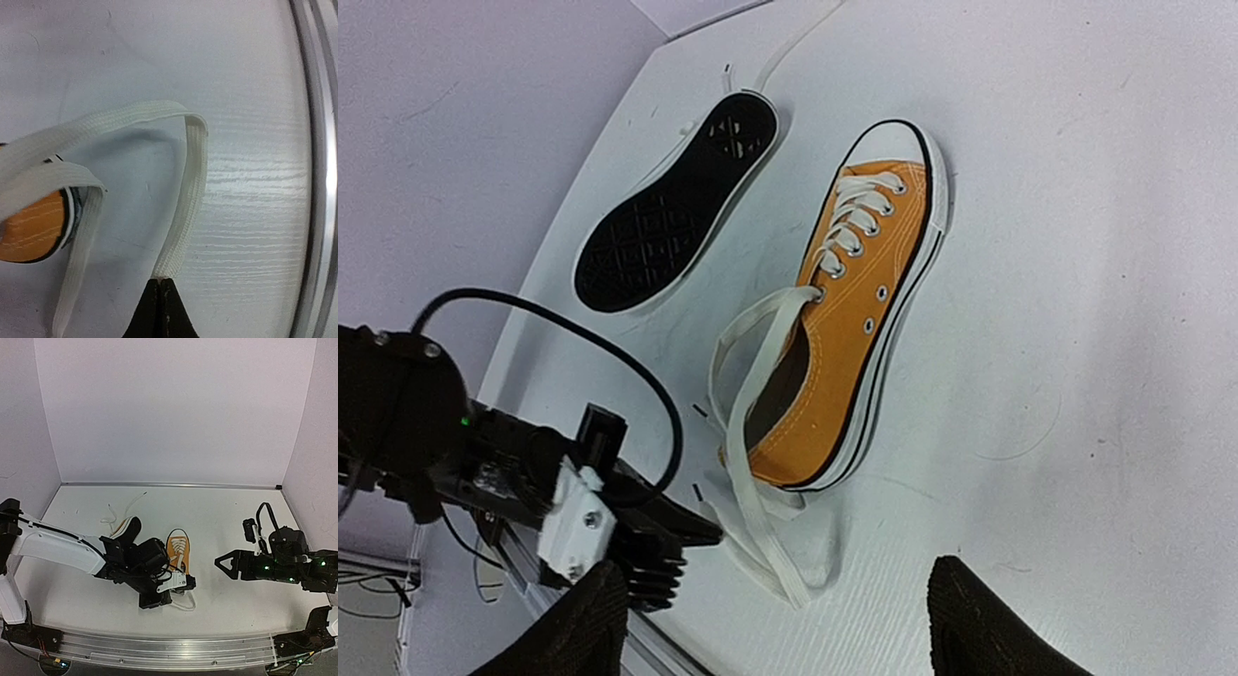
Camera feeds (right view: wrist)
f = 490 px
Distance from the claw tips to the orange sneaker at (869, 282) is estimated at 18 cm.
